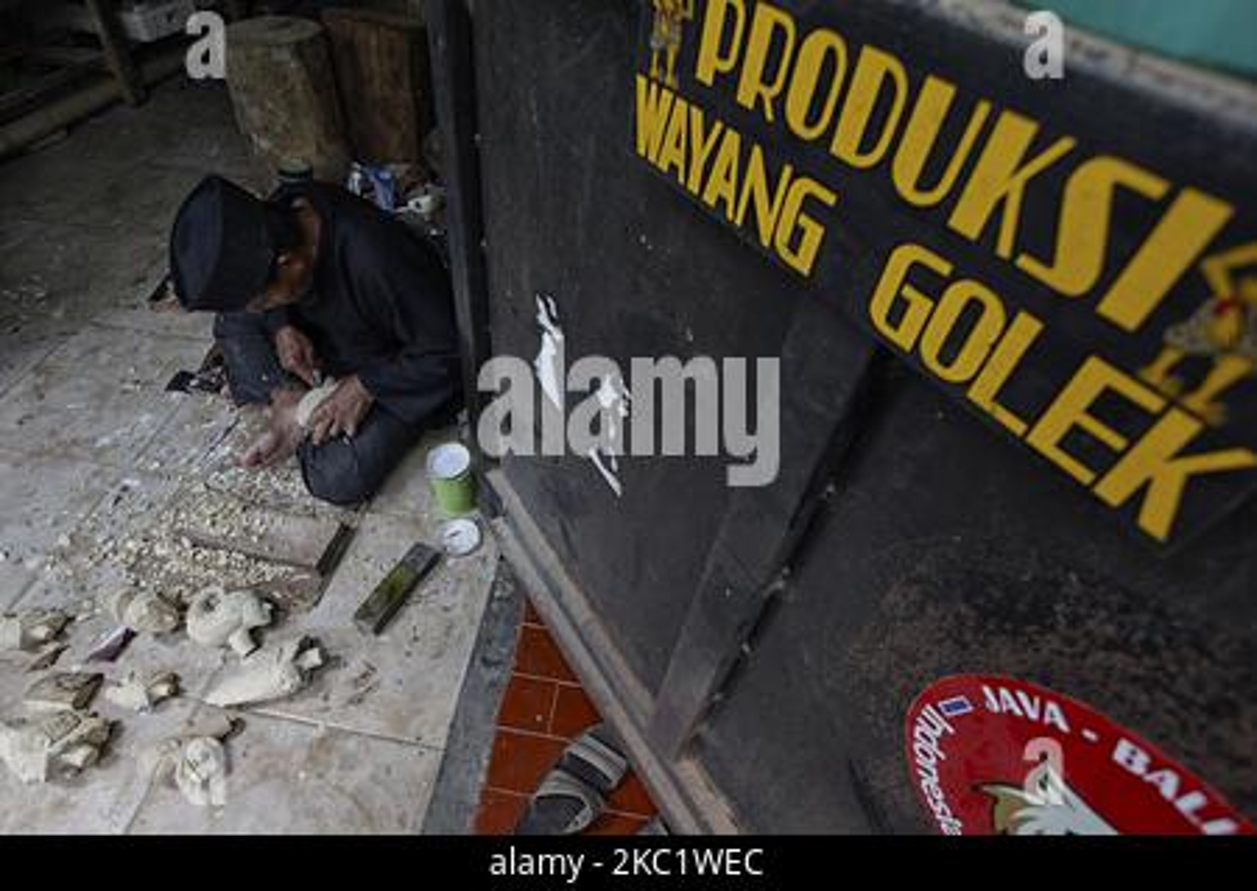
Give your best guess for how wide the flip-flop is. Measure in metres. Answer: 0.11
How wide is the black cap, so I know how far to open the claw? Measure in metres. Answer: 0.19
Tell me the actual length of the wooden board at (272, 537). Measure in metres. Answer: 0.36
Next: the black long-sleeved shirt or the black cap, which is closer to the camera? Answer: black cap
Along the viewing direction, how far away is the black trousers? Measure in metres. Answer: 2.02
